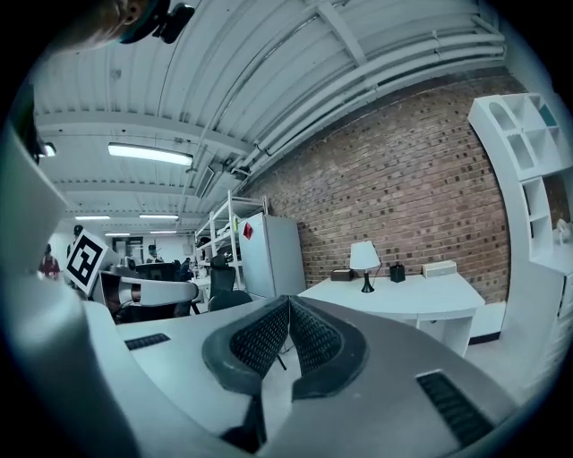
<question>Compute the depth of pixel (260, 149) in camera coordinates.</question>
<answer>~1.652 m</answer>
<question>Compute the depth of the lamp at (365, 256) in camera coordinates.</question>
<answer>~0.834 m</answer>
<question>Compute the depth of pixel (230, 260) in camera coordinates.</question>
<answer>~1.796 m</answer>
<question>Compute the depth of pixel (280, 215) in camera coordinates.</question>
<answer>~1.974 m</answer>
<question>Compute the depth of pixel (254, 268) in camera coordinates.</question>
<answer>~1.369 m</answer>
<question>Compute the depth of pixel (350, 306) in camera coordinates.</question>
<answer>~0.726 m</answer>
